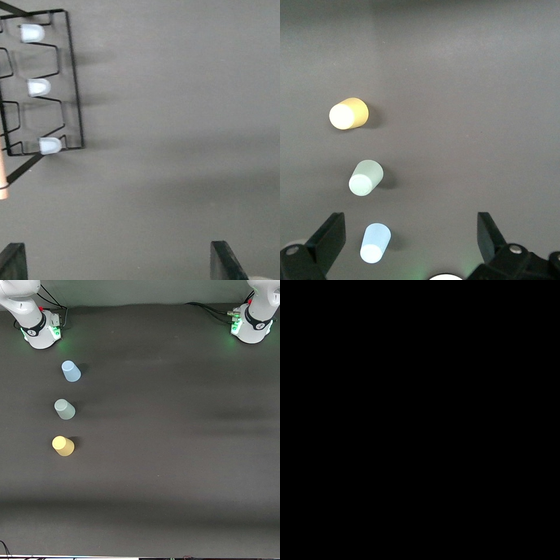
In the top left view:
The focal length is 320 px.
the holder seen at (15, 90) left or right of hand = left
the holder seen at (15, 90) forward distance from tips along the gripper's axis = 0.375 m
